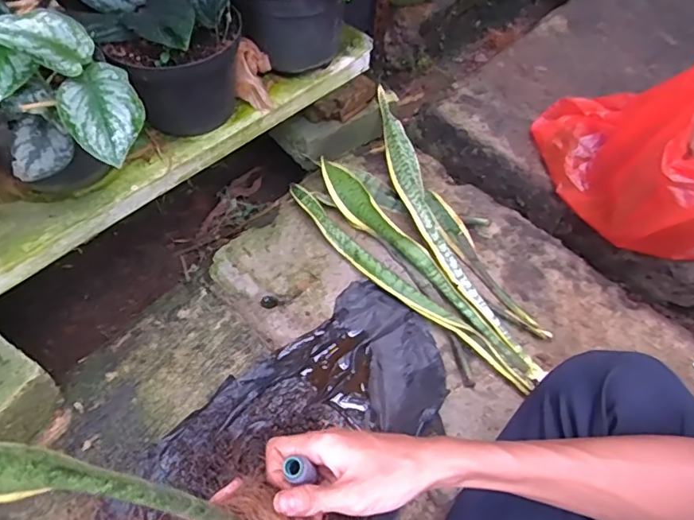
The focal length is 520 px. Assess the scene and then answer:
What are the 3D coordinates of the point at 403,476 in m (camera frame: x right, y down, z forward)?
(0.040, 0.154, 0.370)

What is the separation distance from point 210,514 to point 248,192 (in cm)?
74.4

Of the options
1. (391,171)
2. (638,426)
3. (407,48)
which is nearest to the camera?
(638,426)

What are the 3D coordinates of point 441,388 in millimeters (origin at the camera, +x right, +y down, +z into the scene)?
(117, 160, 647)

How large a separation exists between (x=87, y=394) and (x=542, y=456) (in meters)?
0.560

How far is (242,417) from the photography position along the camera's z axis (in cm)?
65.7

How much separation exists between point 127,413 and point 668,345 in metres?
0.767

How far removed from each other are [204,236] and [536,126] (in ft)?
2.204

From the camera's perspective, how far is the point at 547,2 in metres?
1.617

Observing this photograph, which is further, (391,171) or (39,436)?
(391,171)

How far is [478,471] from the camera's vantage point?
15.06 inches

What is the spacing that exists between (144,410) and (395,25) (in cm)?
103.8

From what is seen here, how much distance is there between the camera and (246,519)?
1.116ft

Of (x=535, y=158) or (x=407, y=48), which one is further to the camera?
(x=407, y=48)

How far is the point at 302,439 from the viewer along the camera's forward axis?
0.394 meters

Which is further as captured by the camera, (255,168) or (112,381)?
(255,168)

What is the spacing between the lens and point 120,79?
0.466m

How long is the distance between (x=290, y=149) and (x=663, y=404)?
2.269 ft

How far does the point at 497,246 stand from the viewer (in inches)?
33.38

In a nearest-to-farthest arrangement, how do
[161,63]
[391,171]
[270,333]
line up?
[161,63], [270,333], [391,171]

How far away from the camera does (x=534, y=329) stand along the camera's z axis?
74.7cm

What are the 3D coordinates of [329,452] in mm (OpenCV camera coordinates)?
(-13, 142, 385)

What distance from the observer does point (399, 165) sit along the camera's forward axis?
876 mm
